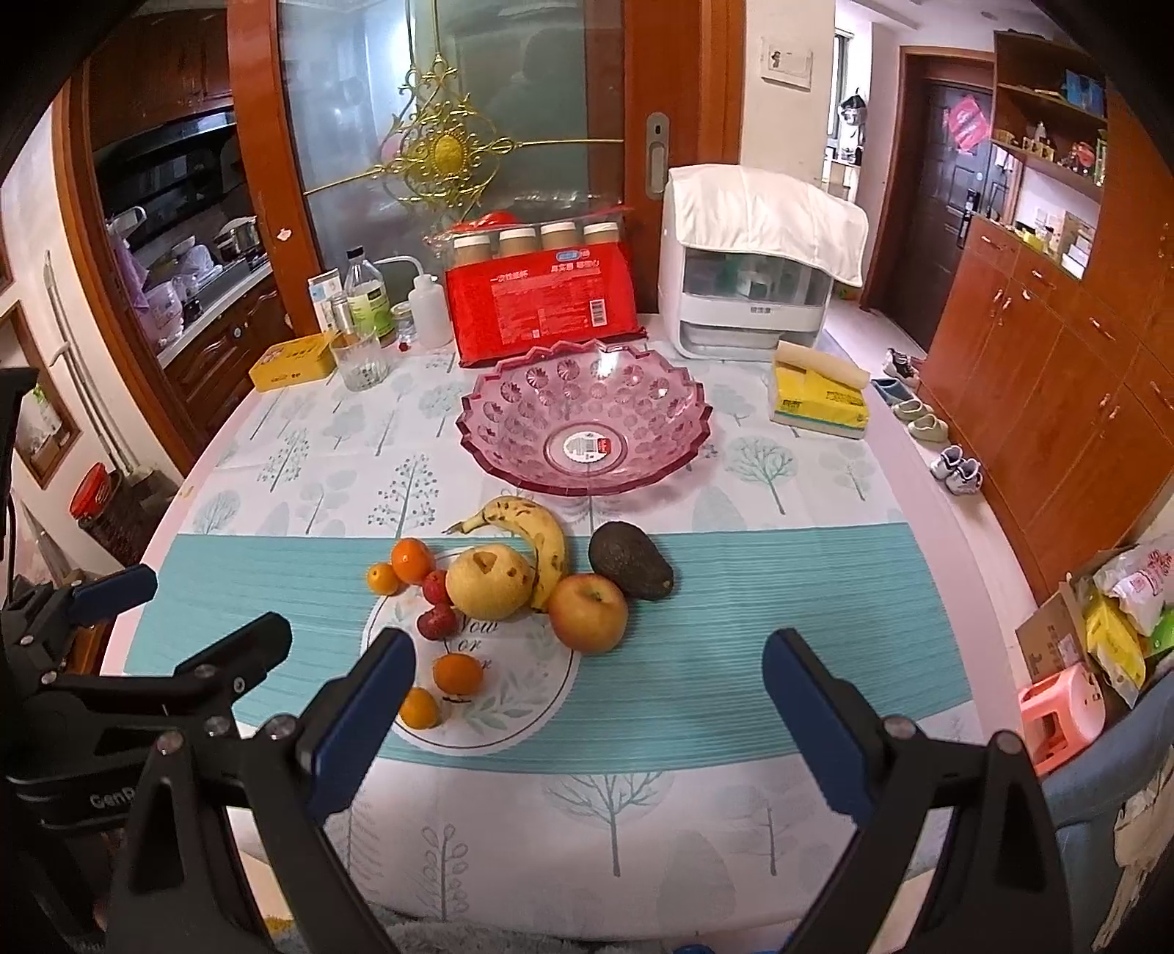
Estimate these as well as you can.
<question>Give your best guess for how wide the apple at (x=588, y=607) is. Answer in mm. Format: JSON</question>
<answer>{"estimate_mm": 63}</answer>
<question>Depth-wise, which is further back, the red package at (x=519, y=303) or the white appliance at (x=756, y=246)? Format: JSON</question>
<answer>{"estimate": "red package"}</answer>
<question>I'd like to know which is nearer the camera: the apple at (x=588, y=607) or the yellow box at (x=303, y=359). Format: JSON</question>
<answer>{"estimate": "apple"}</answer>
